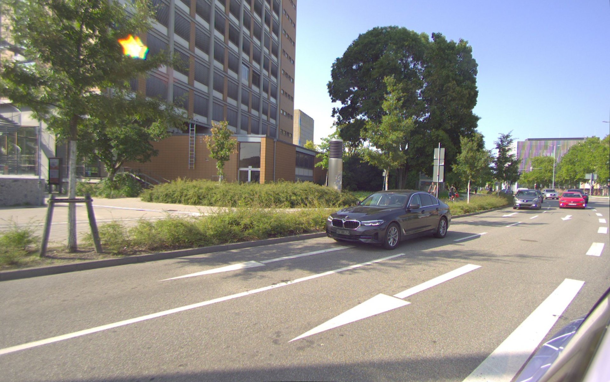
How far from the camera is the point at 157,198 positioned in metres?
19.4

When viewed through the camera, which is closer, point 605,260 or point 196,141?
point 605,260

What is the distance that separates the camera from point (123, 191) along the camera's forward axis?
71.6 feet

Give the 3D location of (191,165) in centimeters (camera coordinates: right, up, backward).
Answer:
(-940, 180, -2709)

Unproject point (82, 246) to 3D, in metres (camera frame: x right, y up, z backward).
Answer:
(-4.64, -1.20, -6.70)

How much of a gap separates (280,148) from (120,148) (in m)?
12.4

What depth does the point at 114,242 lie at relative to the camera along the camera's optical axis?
6.83 m

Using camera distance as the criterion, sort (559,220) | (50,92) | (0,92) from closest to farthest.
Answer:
1. (50,92)
2. (0,92)
3. (559,220)

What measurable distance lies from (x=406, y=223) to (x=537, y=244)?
12.3ft

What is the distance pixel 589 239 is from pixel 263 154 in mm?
20365

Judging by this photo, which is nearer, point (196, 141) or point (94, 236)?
point (94, 236)

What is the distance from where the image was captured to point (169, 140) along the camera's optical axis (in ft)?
90.5

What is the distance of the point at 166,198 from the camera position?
19.0 metres

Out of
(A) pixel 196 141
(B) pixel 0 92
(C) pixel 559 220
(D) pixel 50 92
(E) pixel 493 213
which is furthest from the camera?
(A) pixel 196 141

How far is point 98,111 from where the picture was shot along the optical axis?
20.0 ft

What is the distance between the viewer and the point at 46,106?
20.9 feet

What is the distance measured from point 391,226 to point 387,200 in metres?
2.50

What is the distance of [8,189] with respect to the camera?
44.6ft

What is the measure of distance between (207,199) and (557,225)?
55.9 ft

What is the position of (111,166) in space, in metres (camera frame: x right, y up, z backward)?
(-14.62, 1.50, -24.29)

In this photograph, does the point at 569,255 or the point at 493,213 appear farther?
the point at 493,213

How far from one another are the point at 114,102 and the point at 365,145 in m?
9.99

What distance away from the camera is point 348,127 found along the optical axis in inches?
1634
